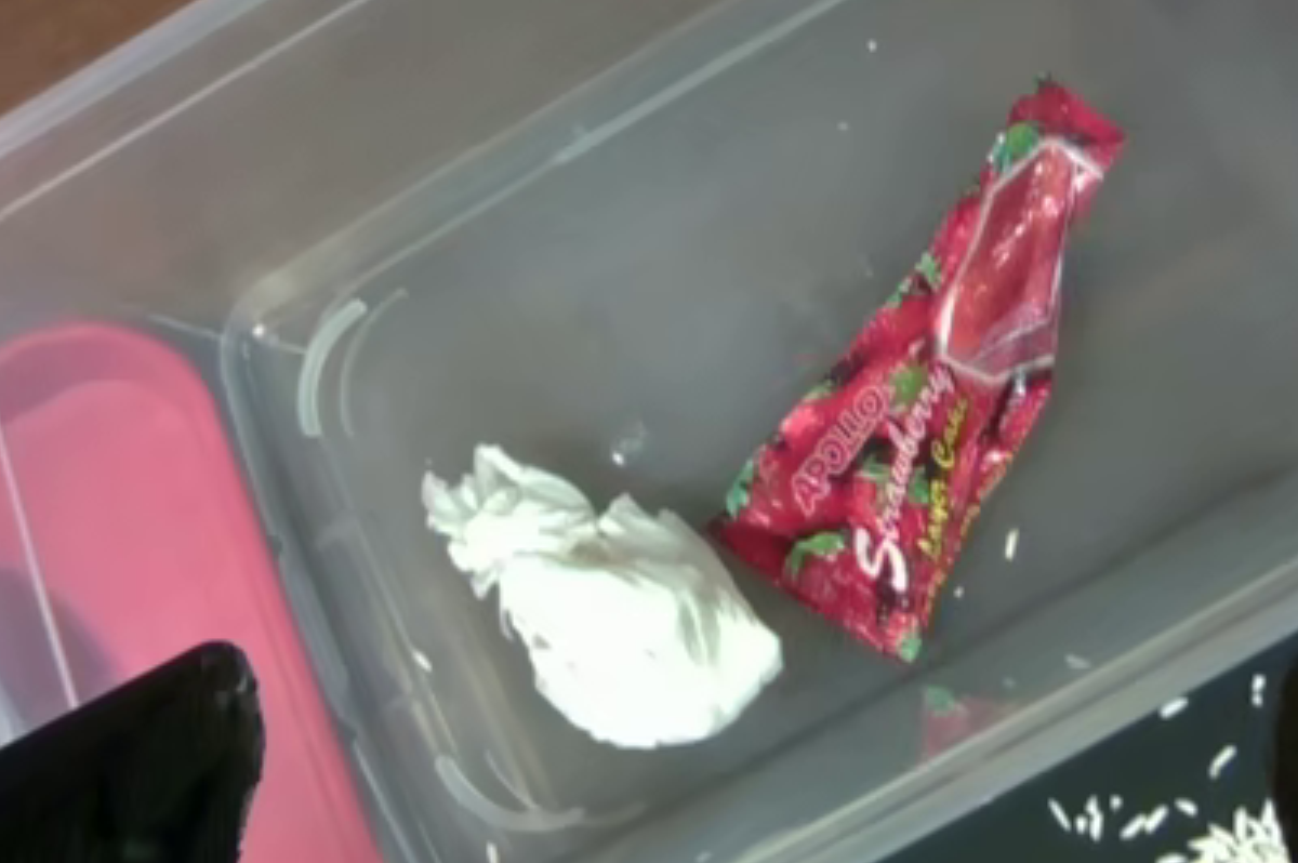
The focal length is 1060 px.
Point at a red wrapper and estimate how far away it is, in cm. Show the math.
Pixel: (936, 394)
Endpoints: (807, 603), (1070, 93)
Size in the image = sqrt((1070 - 807)**2 + (603 - 93)**2) = 574 px
Real size ~ 13.4 cm
Depth = focal length * real size / size in the image = 1060 * 13.4 / 574 = 24.7 cm
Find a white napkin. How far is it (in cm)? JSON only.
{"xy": [601, 592], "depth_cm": 21.5}
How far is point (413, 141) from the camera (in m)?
0.263
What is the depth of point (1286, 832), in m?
0.092
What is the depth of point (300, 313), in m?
0.284
